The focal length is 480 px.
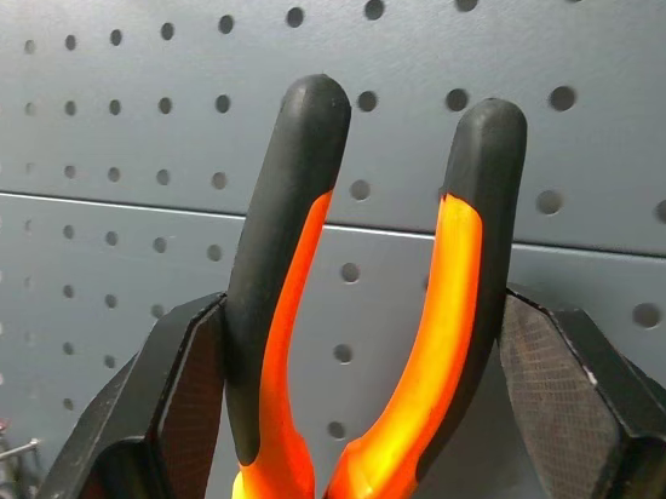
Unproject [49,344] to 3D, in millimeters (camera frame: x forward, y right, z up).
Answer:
(197, -121, -40)

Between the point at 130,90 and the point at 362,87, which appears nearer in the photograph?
the point at 362,87

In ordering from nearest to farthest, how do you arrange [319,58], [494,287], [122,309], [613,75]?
[494,287], [613,75], [319,58], [122,309]

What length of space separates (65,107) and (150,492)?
0.562 feet

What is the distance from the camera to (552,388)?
0.07 m

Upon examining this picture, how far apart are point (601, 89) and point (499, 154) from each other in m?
0.05

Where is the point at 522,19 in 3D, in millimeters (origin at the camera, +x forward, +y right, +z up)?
(122, 47, 57)

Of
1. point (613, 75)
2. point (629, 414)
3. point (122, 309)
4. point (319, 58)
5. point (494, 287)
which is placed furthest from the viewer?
point (122, 309)

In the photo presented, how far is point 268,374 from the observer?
0.09 meters

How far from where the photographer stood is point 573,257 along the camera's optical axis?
122 millimetres

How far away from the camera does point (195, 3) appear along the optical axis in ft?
0.52

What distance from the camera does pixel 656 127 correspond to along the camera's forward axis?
0.373 feet

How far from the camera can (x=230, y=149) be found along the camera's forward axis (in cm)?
15.6

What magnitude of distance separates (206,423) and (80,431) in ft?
0.07

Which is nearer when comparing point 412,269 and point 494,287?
point 494,287

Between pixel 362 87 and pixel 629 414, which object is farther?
pixel 362 87

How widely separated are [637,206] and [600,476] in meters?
0.08

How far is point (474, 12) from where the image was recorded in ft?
0.41

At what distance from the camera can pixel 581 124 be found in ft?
0.39

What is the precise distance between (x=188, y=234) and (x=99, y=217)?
0.142ft

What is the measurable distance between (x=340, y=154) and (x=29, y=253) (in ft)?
0.58

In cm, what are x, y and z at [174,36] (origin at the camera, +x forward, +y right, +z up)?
(16.1, -5.3, 7.2)

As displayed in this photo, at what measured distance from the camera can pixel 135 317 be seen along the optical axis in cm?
17.7
